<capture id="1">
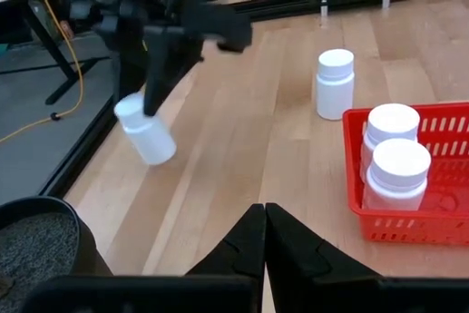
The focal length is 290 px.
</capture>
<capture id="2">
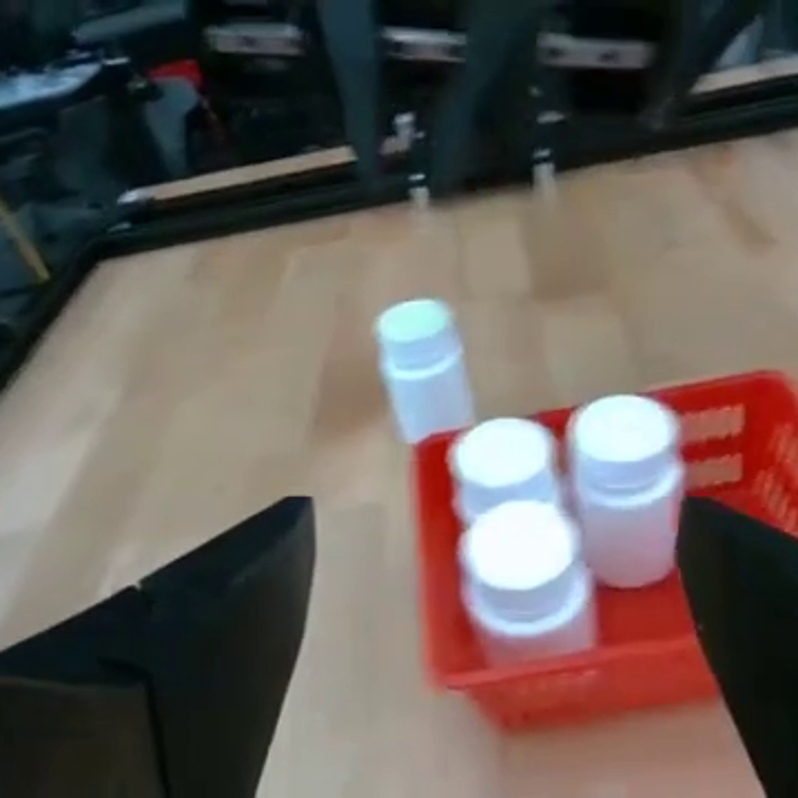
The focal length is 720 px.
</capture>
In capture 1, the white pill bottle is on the left.
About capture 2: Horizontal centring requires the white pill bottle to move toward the left.
